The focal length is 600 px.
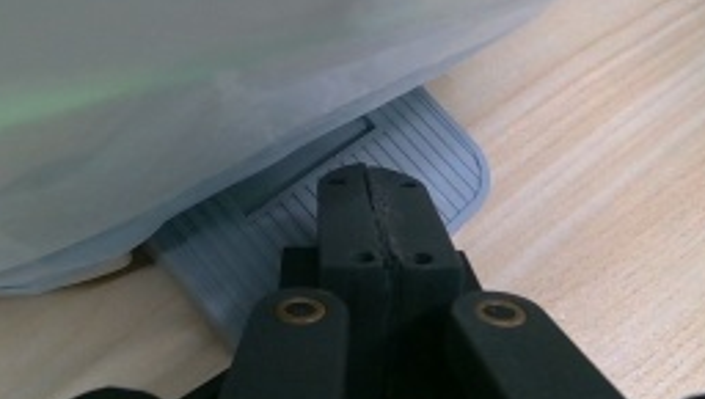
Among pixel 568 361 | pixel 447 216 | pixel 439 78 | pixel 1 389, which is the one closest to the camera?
pixel 568 361

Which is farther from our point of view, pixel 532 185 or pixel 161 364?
pixel 532 185

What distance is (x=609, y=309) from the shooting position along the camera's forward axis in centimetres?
13.1

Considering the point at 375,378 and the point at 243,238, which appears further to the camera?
the point at 243,238

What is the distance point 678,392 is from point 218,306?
0.305 feet

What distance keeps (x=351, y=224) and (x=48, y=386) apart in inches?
2.58

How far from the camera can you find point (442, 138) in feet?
0.453

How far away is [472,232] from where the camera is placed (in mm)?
136

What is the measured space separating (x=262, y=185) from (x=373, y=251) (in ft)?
0.172

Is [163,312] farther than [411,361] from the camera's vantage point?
Yes

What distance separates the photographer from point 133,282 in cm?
11.8

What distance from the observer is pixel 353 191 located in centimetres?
9.8

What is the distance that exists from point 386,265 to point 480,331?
1.5cm

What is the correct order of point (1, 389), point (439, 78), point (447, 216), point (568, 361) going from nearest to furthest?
point (568, 361)
point (1, 389)
point (447, 216)
point (439, 78)

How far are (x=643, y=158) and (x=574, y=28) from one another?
0.047 meters

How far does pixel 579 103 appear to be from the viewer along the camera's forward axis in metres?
0.162

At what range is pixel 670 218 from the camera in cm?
14.6

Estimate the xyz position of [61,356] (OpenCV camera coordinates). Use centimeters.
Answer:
(-5.4, 2.9, 10.9)

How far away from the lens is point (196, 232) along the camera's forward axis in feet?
0.391

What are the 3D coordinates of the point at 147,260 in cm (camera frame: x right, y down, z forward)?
(-4.2, 1.2, 12.1)

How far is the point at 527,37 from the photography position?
173 mm

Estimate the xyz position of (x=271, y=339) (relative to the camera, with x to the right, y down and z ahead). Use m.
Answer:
(-0.009, 0.016, 0.066)

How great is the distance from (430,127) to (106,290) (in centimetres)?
7.9
